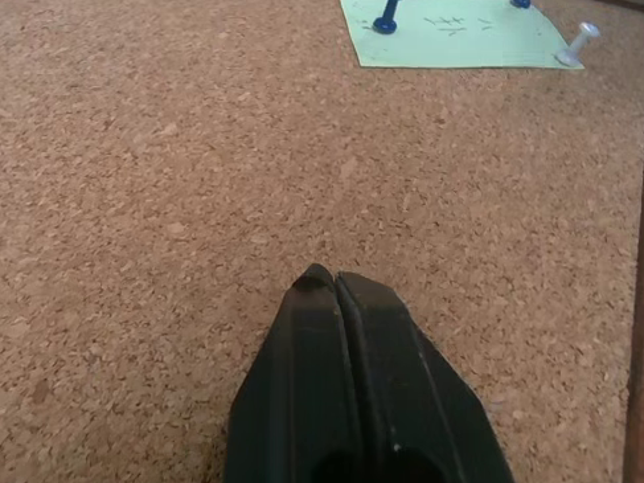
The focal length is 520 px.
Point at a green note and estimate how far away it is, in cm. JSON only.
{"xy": [444, 32], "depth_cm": 17.9}
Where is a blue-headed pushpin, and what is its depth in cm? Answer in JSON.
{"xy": [384, 23], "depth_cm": 17.8}
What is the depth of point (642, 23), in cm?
19.1
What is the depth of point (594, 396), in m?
0.10
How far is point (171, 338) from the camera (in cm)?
9.9
